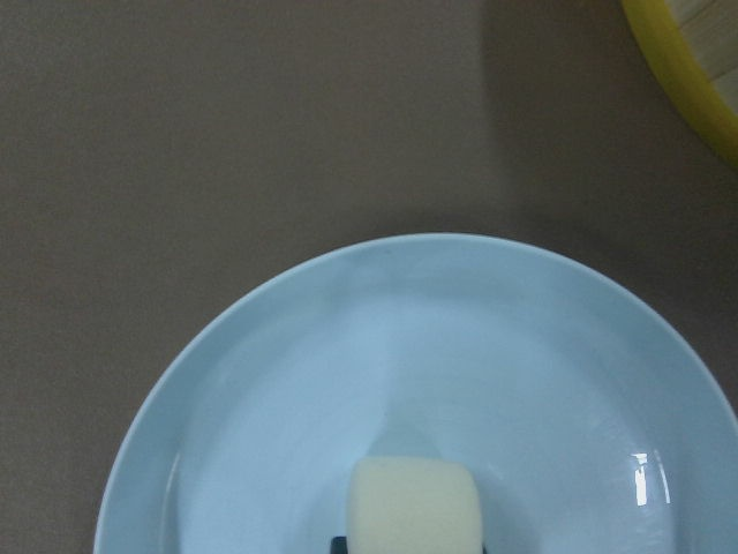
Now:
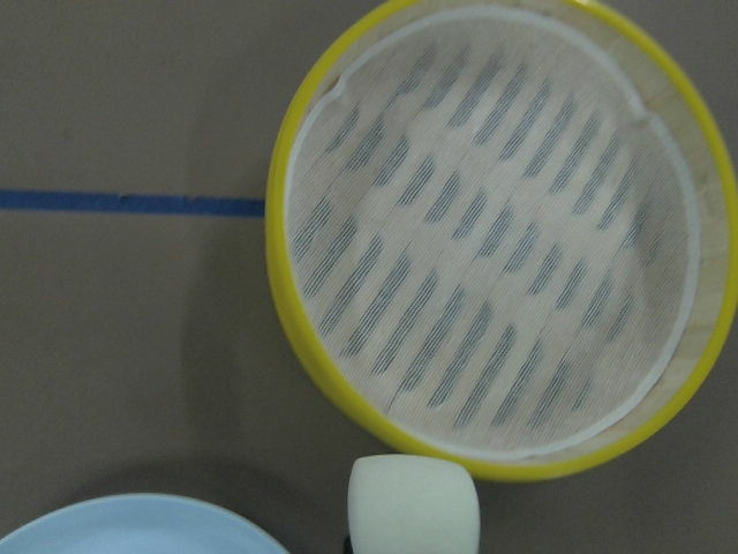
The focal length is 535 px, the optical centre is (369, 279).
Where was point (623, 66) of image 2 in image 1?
out of view
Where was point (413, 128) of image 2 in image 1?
out of view
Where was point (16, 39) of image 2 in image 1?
out of view
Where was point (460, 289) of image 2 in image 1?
out of view
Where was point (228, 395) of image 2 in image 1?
[549, 127]
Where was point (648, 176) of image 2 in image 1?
out of view
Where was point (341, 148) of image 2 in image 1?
out of view
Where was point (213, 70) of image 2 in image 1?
out of view
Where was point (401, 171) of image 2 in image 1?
out of view
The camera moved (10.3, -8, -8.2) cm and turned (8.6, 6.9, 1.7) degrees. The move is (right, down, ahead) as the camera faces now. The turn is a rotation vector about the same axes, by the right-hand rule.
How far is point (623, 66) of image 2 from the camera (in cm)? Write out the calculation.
Same point in image 1: out of view, so can't triangulate
Estimated depth ≈ 26.9 cm
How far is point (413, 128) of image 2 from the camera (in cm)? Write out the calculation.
Same point in image 1: out of view, so can't triangulate
Estimated depth ≈ 26.9 cm
